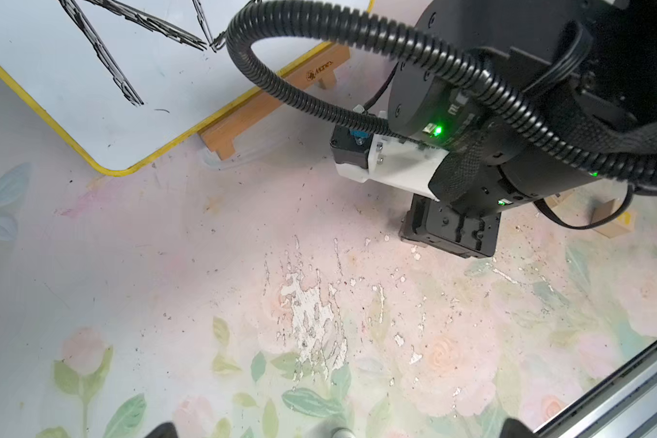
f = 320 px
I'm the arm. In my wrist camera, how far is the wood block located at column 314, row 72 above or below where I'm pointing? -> Nudge it 81 millimetres up.
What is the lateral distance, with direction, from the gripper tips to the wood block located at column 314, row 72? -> That's 26 millimetres to the left.
